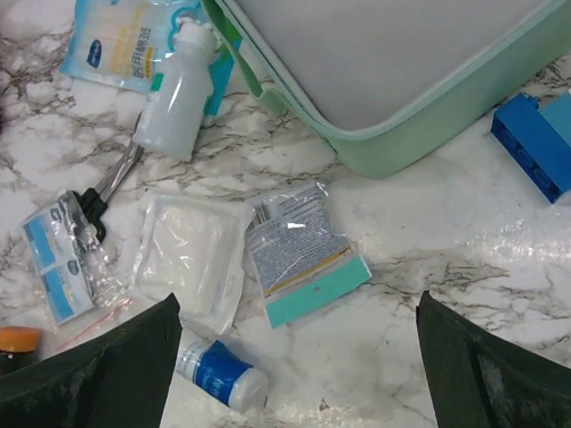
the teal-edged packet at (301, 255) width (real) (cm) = 6.7
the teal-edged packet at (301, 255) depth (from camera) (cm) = 31.1
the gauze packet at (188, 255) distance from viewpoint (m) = 0.335
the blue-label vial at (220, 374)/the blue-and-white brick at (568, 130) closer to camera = blue-and-white brick
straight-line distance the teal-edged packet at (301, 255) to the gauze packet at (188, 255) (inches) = 3.5
